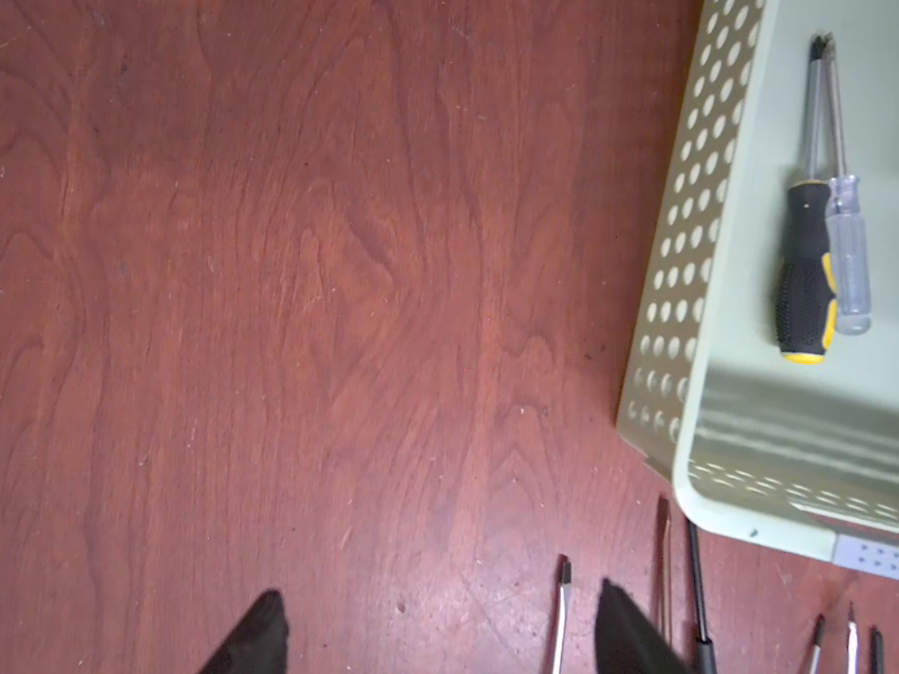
I need the distance between the fingertips and the screwdriver near (805, 283). Use cm.
Answer: 24.6 centimetres
